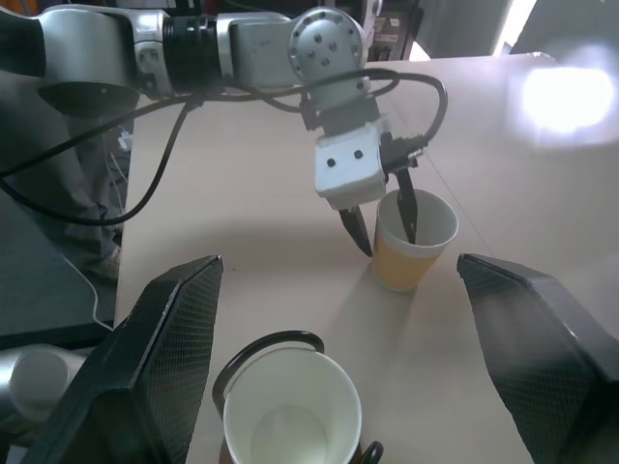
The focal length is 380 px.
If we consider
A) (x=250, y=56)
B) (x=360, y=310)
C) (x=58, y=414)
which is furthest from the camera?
(x=360, y=310)

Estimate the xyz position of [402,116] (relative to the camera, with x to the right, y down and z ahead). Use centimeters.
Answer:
(15.1, -17.9, 58.9)

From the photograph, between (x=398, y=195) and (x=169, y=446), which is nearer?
(x=169, y=446)

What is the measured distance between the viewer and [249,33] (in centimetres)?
27.1

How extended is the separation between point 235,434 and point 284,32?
0.267m

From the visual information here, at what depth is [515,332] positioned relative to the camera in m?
0.077

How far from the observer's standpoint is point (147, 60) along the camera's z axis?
0.273 m

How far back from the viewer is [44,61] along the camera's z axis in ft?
0.811

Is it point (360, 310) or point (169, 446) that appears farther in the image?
point (360, 310)

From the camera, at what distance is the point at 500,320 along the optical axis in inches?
3.25

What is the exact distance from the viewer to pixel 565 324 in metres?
0.065

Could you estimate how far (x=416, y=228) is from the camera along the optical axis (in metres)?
0.360

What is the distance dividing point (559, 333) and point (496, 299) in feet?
0.064

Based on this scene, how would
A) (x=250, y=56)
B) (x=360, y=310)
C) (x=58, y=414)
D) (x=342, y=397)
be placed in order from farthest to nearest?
(x=360, y=310), (x=250, y=56), (x=342, y=397), (x=58, y=414)

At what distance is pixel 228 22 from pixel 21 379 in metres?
0.380

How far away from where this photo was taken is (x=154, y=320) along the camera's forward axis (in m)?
0.068

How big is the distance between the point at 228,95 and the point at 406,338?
0.856 ft

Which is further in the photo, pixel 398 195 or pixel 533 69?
pixel 533 69

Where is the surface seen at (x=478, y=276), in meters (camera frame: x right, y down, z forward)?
(0.042, 0.011, 0.093)

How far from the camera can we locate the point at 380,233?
337 mm

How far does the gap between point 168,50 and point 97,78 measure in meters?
0.053

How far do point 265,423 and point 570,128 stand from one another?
0.638 metres

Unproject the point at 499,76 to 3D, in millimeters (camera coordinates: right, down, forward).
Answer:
(365, -291, 708)
